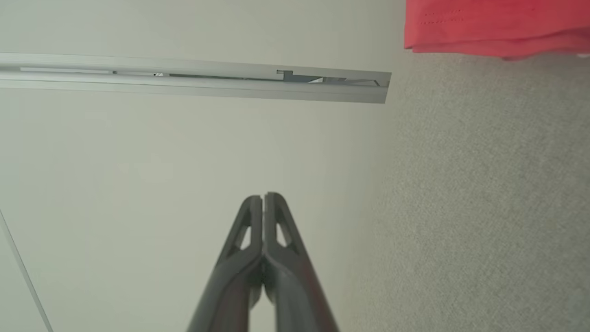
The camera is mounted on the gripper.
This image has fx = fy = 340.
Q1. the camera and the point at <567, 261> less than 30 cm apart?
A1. Yes

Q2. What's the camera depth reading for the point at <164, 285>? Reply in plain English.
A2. The camera is separated from the point at <164, 285> by 96.0 cm.

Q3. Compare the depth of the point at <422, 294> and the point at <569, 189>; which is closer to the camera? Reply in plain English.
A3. Comparing the point at <422, 294> and the point at <569, 189>, the smaller distance from the camera belongs to the point at <569, 189>.

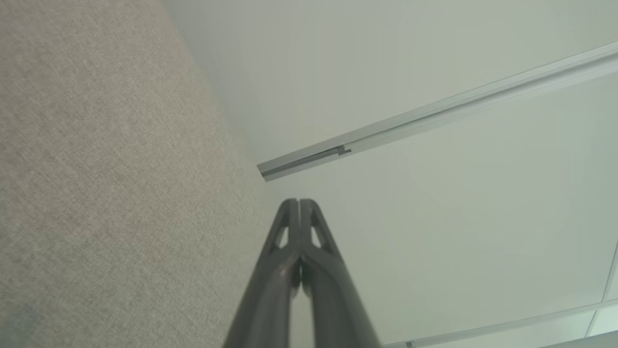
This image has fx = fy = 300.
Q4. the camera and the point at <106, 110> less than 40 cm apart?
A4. Yes

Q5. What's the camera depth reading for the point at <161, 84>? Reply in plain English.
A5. The camera is separated from the point at <161, 84> by 28.8 cm.

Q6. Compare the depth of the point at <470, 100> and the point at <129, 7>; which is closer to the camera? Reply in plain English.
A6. Comparing the point at <470, 100> and the point at <129, 7>, the smaller distance from the camera belongs to the point at <129, 7>.

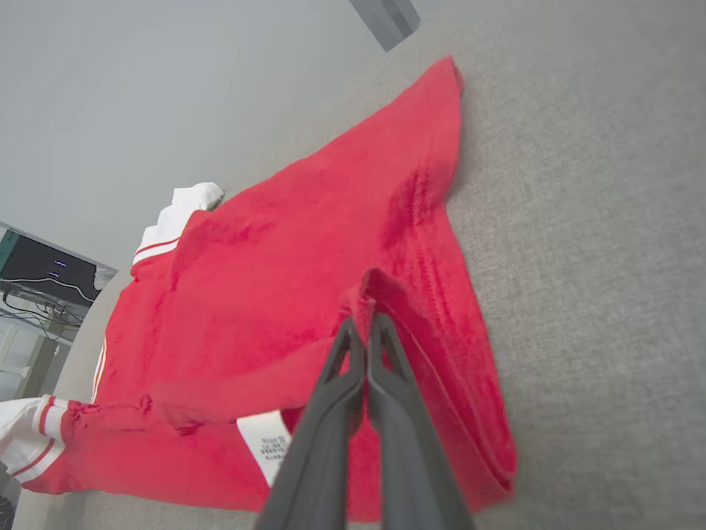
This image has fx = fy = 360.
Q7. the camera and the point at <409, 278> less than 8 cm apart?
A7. No

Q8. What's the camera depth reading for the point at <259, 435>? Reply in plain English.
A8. The camera is separated from the point at <259, 435> by 12.7 cm.

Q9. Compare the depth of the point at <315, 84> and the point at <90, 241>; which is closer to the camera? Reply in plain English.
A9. Comparing the point at <315, 84> and the point at <90, 241>, the smaller distance from the camera belongs to the point at <315, 84>.

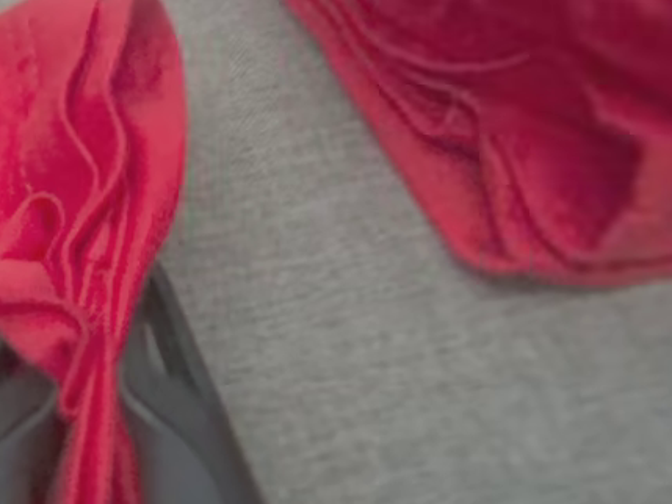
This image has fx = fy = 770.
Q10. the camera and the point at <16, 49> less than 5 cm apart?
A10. No

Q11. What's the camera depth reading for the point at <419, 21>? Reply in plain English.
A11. The camera is separated from the point at <419, 21> by 13.6 cm.

